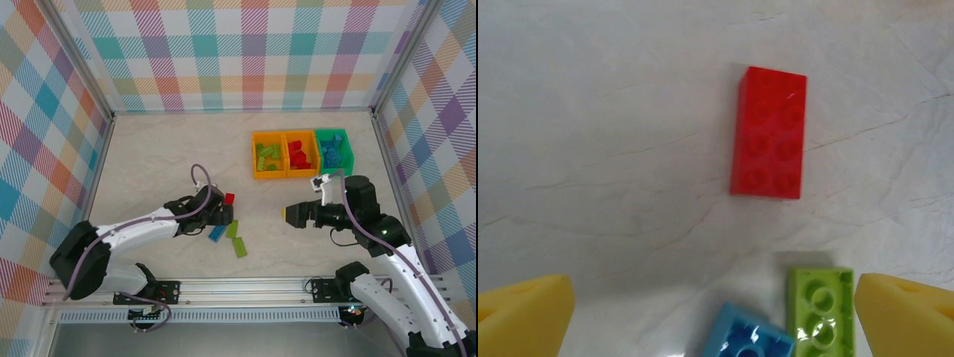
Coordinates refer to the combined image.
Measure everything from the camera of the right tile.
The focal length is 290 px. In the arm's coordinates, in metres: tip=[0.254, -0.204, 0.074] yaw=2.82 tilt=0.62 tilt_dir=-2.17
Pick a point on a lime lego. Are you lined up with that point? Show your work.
Lime lego: at (820, 315)
Where the gripper would land if lowered straight down: (691, 264)
Gap right in the picture: about 0.064 m
Gap up in the picture: about -0.026 m
Picture right, in the arm's axes = (cos(yaw), sin(yaw)) = (cos(2.82), sin(2.82)) = (-0.949, 0.316)
Picture up, in the arm's axes = (-sin(yaw), cos(yaw)) = (-0.316, -0.949)
Move = gap right * picture right + gap up * picture up = 0.064 * (-0.949, 0.316) + (-0.026) * (-0.316, -0.949) = (-0.053, 0.045) m
Target = tip + move = (0.254, -0.204) + (-0.053, 0.045) = (0.201, -0.159) m
Length of the move = sqrt((-0.053)^2 + 0.045^2) = 0.070 m
Lined up (within 0.02 m)? 0.070 >= 0.02, so no
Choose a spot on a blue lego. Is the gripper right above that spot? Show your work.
Blue lego: at (746, 344)
Where the gripper would land if lowered straight down: (691, 264)
Gap right in the picture: about 0.020 m
Gap up in the picture: about -0.031 m
Picture right, in the arm's axes = (cos(yaw), sin(yaw)) = (cos(2.82), sin(2.82)) = (-0.949, 0.316)
Picture up, in the arm's axes = (-sin(yaw), cos(yaw)) = (-0.316, -0.949)
Move = gap right * picture right + gap up * picture up = 0.020 * (-0.949, 0.316) + (-0.031) * (-0.316, -0.949) = (-0.009, 0.036) m
Target = tip + move = (0.254, -0.204) + (-0.009, 0.036) = (0.245, -0.168) m
Length of the move = sqrt((-0.009)^2 + 0.036^2) = 0.037 m
Lined up (within 0.02 m)? 0.037 >= 0.02, so no
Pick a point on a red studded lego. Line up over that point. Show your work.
Red studded lego: at (768, 143)
Where the gripper would land if lowered straight down: (691, 264)
Gap right in the picture: about 0.034 m
Gap up in the picture: about 0.059 m
Picture right, in the arm's axes = (cos(yaw), sin(yaw)) = (cos(2.82), sin(2.82)) = (-0.949, 0.316)
Picture up, in the arm's axes = (-sin(yaw), cos(yaw)) = (-0.316, -0.949)
Move = gap right * picture right + gap up * picture up = 0.034 * (-0.949, 0.316) + 0.059 * (-0.316, -0.949) = (-0.051, -0.045) m
Target = tip + move = (0.254, -0.204) + (-0.051, -0.045) = (0.203, -0.249) m
Length of the move = sqrt((-0.051)^2 + (-0.045)^2) = 0.068 m
Lined up already (within 0.02 m)? 0.068 >= 0.02, so no
